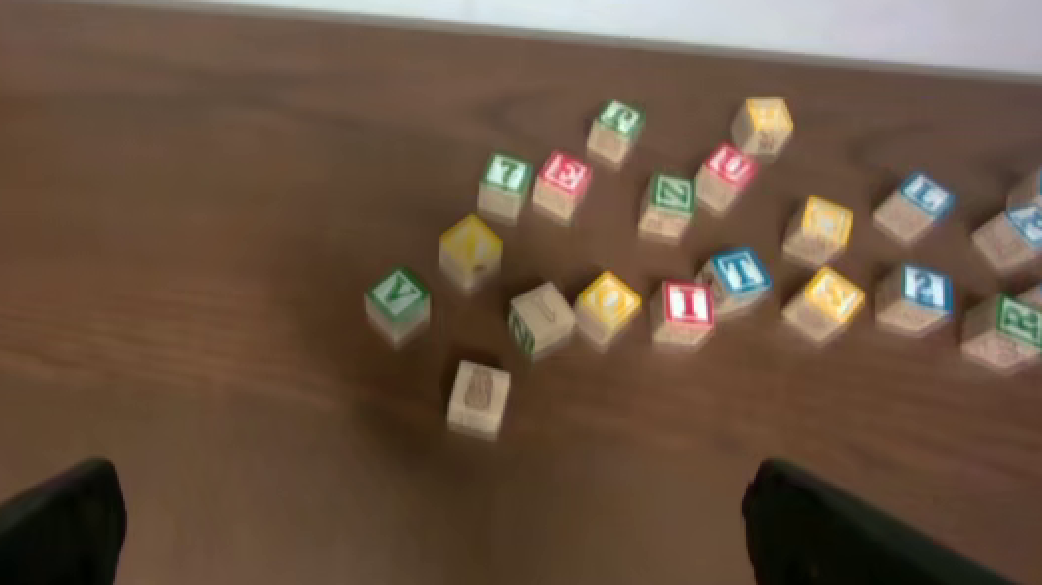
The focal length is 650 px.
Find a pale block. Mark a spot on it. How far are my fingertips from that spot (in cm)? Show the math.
Where the fingertips would meet: at (421, 495), depth ≈ 9.5 cm
Pale block: at (484, 385), depth ≈ 37.3 cm
Ahead = object depth − fingertip depth = 37.3 − 9.5 = 27.8 cm
Right of the fingertips ≈ 3.3 cm
Down from the fingertips ≈ 3.4 cm
Total distance = √(ahead² + right² + down²) = √(27.8² + 3.3² + 3.4²) = 28.2 cm
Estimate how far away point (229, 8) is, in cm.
57.4
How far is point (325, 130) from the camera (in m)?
0.506
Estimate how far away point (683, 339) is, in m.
0.412
